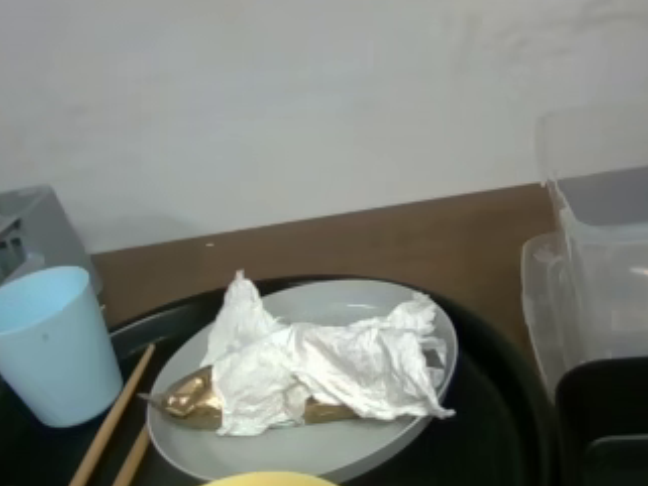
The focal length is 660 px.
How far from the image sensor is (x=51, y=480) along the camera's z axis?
379 mm

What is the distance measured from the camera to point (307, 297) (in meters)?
0.466

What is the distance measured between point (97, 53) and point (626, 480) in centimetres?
54.2

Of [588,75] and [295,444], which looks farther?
[588,75]

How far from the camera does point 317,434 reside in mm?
360

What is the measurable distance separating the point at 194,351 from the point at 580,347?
0.245 meters

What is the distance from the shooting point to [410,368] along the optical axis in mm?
346

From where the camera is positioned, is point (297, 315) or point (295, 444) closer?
point (295, 444)

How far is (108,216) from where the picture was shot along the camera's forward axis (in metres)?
0.679

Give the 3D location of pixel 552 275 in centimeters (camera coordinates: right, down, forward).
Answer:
(15.6, 2.2, 44.2)

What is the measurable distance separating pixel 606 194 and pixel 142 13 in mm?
411

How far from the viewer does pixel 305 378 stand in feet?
1.164

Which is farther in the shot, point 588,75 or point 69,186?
point 69,186

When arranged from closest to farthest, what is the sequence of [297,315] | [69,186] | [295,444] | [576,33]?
[295,444] → [297,315] → [576,33] → [69,186]

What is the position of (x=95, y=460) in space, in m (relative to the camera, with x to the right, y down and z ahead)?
(-0.134, 0.129, 0.383)

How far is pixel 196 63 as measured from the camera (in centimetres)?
59.8

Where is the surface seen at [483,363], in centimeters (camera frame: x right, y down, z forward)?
(9.2, 7.0, 37.2)

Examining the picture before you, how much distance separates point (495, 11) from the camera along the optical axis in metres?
0.547

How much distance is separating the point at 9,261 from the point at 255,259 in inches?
7.85

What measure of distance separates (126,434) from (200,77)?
1.096 ft

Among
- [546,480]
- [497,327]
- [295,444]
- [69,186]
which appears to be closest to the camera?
[546,480]

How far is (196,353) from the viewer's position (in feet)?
1.437

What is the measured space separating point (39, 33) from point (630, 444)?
574mm
